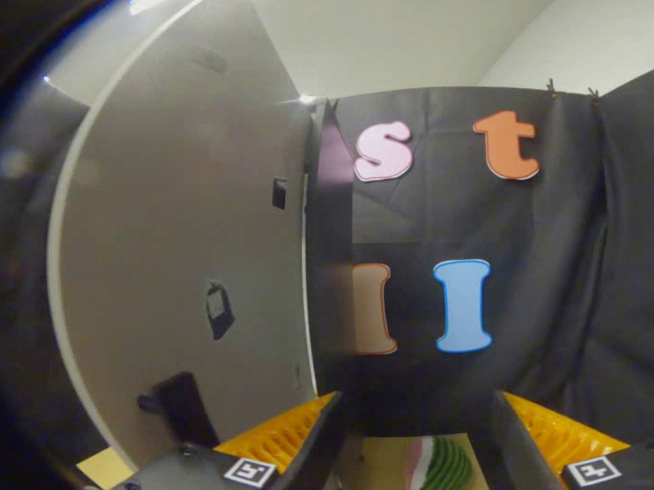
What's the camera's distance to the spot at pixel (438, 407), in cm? The camera is separated from the spot at pixel (438, 407) by 74.8 cm.
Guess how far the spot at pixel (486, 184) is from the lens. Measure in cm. Measured from the camera, the spot at pixel (486, 184) is 73.6 cm away.
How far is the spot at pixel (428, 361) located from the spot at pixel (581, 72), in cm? The Euclidean distance from the spot at pixel (428, 361) to the spot at pixel (581, 72) measures 126.4 cm.
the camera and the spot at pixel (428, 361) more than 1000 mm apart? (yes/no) no
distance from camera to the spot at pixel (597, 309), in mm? The spot at pixel (597, 309) has a depth from the camera of 550 mm.
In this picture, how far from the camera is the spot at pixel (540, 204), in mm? The depth of the spot at pixel (540, 204) is 667 mm.
